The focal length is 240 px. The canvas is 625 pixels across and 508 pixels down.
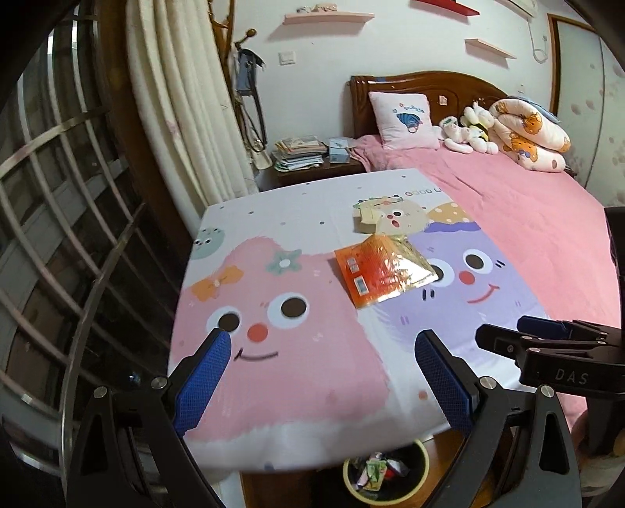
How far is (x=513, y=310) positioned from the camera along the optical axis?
331mm

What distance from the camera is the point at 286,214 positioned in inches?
23.56

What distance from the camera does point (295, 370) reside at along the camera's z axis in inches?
12.90

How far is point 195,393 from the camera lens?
7.9cm

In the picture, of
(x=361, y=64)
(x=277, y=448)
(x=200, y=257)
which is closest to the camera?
(x=277, y=448)

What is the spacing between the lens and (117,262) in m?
0.614

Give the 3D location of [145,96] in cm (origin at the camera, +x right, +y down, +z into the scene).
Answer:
(-53.9, -53.2, 46.5)

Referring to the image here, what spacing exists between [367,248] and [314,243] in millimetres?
121

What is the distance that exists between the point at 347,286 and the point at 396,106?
4.498 feet

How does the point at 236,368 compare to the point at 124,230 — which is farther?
the point at 124,230

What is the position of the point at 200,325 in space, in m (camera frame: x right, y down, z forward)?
(-0.214, 0.111, 0.398)

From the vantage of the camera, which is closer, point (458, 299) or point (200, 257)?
point (458, 299)

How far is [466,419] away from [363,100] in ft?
5.776

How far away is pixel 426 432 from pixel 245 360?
11.46 inches

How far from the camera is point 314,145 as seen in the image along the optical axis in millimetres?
1341

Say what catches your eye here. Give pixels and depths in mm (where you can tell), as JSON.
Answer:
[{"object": "table", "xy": [273, 383], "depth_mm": 317}, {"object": "small tan box", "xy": [365, 220], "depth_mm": 541}, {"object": "pink bed", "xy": [527, 203]}, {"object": "window grille", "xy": [58, 234]}, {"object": "yellow-rimmed trash bin", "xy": [385, 474]}]

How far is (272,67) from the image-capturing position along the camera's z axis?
1.147m

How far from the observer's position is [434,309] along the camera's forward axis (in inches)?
14.39
